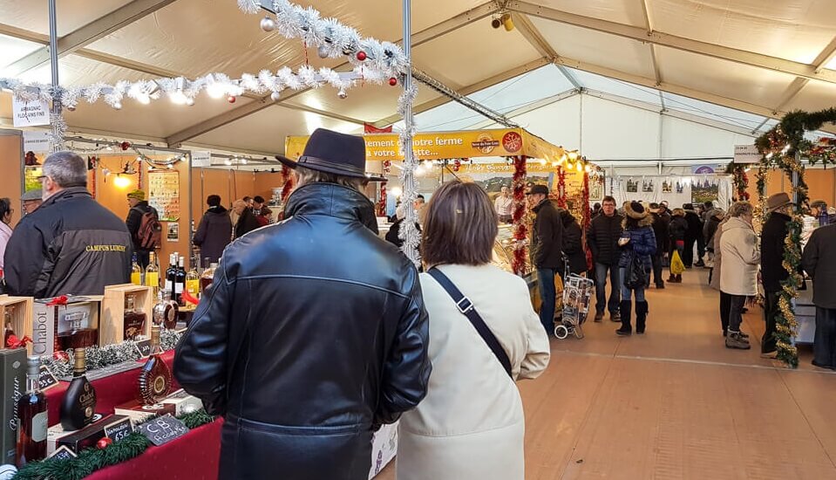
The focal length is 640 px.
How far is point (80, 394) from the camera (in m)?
1.98
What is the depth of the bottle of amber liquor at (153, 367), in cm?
240.0
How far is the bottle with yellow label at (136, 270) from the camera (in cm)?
311.9
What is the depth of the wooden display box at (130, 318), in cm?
253.9
